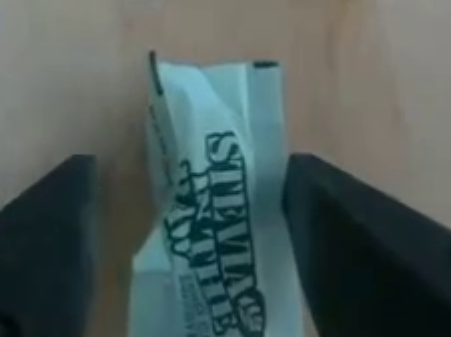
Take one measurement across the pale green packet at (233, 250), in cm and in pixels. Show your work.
True size ≈ 2.3 cm
Edges: (139, 250), (291, 250)
Size in pixels = 291 - 139 = 152 px
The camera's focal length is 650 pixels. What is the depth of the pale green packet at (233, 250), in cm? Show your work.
Distance = focal length × true size / size in pixels = 650 × 2.3 / 152 = 9.8 cm
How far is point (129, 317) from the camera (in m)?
0.104
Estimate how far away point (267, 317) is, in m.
0.094
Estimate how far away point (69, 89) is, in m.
0.110
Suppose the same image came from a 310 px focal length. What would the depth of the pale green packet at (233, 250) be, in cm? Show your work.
Distance = focal length × true size / size in pixels = 310 × 2.3 / 152 = 4.7 cm
